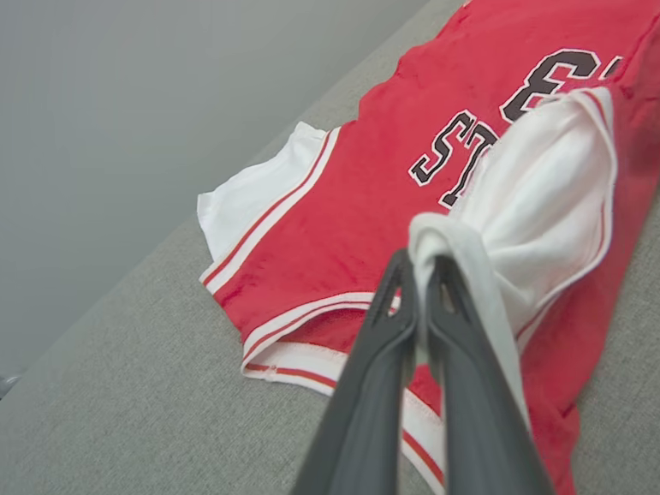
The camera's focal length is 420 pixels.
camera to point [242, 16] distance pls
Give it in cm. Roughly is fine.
58 centimeters.

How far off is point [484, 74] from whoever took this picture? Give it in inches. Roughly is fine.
It's about 12 inches away.

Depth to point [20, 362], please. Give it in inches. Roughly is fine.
I'd say 25 inches.

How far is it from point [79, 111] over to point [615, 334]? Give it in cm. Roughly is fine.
Straight line: 60 centimeters.

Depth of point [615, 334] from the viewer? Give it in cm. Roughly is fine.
I'd say 17 centimeters.

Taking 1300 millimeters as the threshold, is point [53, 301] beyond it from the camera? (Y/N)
N.

